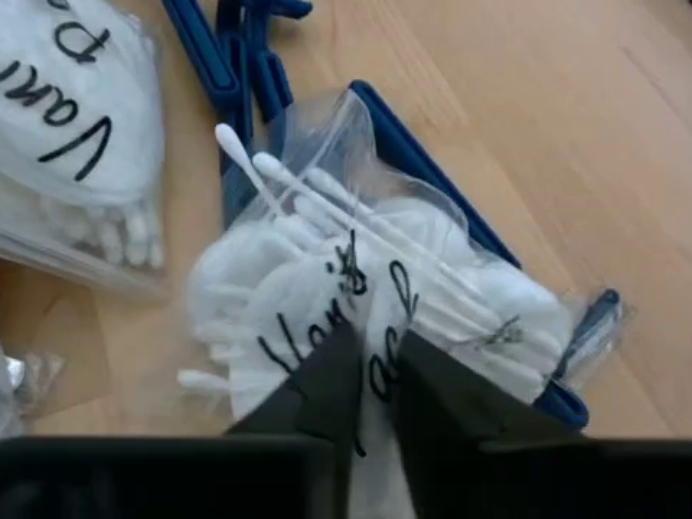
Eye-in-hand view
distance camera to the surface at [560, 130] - 18.6 cm
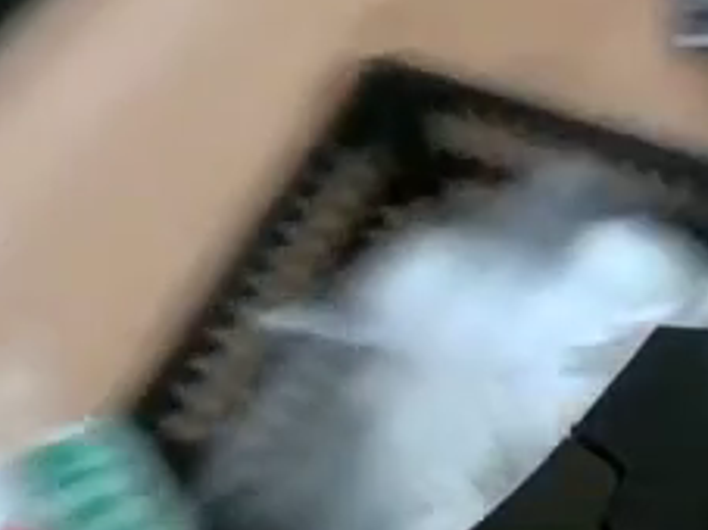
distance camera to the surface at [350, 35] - 31.6 cm
